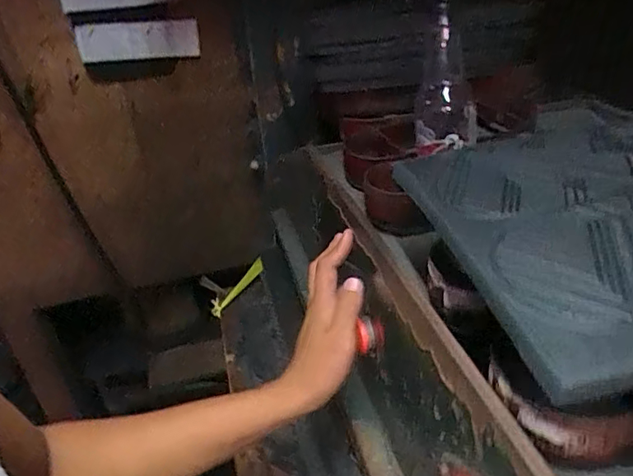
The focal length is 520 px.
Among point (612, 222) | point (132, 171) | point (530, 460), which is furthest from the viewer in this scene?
point (132, 171)

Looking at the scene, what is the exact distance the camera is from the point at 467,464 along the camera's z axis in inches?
12.44

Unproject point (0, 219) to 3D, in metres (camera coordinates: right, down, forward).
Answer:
(-0.640, -0.037, 1.031)

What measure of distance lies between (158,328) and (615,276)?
1.162m

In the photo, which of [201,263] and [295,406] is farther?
[201,263]

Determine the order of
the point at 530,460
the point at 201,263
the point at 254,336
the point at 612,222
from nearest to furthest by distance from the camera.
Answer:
the point at 530,460 < the point at 612,222 < the point at 254,336 < the point at 201,263

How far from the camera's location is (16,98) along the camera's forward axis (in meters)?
0.905

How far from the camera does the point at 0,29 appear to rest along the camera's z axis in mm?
846

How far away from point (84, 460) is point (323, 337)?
23.1cm

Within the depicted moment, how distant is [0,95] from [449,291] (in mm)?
885

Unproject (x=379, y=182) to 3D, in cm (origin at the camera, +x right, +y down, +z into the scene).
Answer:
(6.3, -5.6, 52.4)

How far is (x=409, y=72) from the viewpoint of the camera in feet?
2.113

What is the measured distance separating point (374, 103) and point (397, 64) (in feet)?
0.178

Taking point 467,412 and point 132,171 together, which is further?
point 132,171

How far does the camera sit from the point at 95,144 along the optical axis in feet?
3.244

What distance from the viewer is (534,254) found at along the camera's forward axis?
271 mm

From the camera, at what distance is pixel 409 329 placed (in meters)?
0.386

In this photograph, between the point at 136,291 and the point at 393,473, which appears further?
the point at 136,291

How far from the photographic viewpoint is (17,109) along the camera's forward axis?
91.1 cm

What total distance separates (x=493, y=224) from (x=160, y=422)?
32.5 cm

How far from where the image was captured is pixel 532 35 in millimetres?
492

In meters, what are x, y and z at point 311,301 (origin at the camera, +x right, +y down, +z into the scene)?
(-0.005, 0.060, 0.491)

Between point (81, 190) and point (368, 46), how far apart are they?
2.183ft
